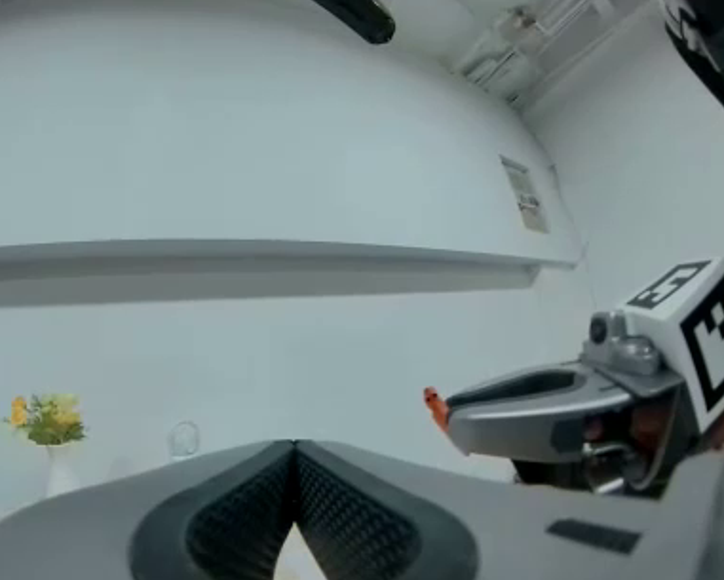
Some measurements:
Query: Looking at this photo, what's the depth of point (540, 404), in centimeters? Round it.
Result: 15
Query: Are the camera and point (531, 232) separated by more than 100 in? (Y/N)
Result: N
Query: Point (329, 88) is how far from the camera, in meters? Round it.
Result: 1.16
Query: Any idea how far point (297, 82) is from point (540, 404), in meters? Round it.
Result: 1.38
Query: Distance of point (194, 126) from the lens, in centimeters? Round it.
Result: 79
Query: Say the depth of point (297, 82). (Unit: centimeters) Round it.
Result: 108
